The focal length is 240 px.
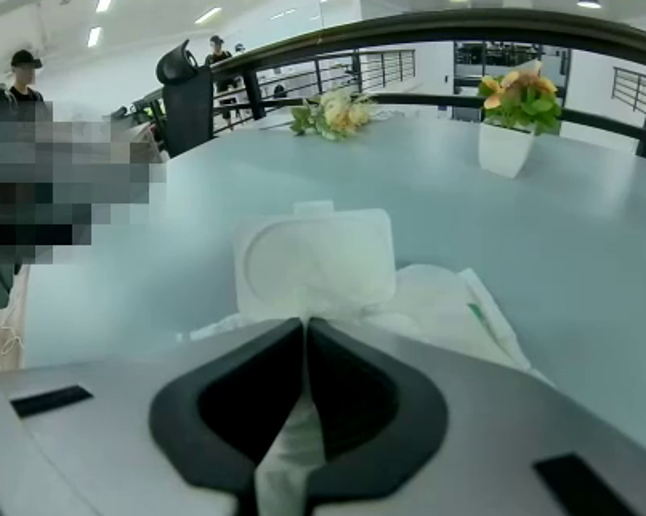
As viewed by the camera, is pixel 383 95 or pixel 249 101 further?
pixel 249 101

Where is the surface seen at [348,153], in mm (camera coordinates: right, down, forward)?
(46, -179, 386)

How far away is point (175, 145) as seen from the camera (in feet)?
3.418

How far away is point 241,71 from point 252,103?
154mm

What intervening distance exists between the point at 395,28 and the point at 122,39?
5.446m

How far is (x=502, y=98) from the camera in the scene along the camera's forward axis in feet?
0.688

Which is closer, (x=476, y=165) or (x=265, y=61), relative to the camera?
(x=476, y=165)

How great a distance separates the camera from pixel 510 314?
14.7cm

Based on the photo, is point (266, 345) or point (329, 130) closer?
point (266, 345)

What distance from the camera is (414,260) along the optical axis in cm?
19.8

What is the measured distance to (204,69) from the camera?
74.7 centimetres

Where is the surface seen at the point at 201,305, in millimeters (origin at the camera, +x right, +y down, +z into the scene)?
(-101, 43, 192)

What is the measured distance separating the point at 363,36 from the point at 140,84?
522.3 centimetres

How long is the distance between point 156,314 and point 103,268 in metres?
0.143

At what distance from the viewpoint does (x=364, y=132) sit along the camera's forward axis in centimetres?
46.4

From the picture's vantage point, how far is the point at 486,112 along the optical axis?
0.799 ft

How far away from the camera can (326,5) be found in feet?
9.954

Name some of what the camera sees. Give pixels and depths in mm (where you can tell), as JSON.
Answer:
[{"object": "pale blue table", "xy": [629, 278]}, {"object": "pack", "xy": [457, 308], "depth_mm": 132}]
